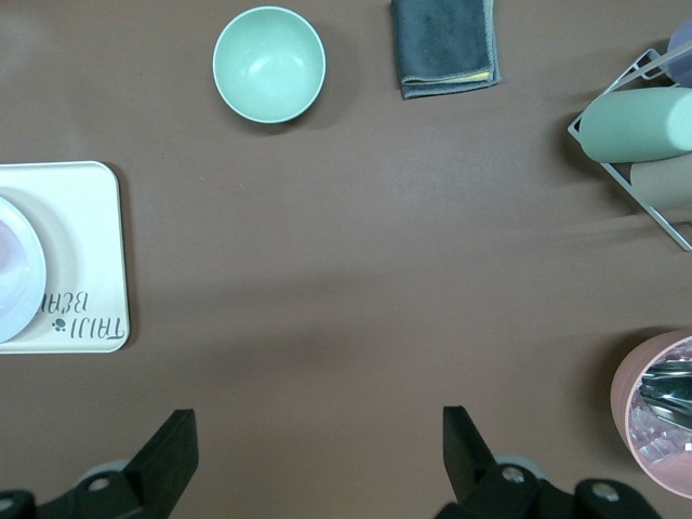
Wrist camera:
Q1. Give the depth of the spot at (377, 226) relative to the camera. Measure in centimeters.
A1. About 55.2 centimeters.

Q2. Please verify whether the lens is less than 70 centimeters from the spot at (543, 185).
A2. Yes.

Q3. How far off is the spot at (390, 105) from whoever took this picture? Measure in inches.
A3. About 21.1 inches.

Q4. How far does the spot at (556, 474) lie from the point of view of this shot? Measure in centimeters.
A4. About 56.8 centimeters.

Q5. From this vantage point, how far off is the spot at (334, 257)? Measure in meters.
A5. About 0.560 meters.

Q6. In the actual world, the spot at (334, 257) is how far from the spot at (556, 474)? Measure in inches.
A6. About 16.7 inches.

